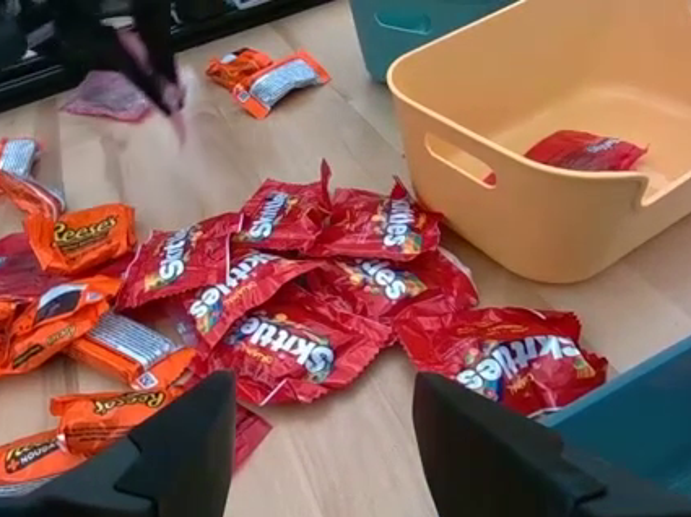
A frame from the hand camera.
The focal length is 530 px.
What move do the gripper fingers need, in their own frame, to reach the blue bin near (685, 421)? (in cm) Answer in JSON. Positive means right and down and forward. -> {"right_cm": 12.2, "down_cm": 4.2, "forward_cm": 4.9}
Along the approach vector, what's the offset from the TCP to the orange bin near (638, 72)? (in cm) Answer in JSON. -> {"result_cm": 27.5}
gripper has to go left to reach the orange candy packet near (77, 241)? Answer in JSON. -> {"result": true}
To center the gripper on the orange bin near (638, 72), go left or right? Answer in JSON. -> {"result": "right"}
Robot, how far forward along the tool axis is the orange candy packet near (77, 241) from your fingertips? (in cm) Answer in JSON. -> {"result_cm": 23.2}
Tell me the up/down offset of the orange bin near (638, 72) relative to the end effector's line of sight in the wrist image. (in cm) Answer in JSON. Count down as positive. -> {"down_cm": -7.2}
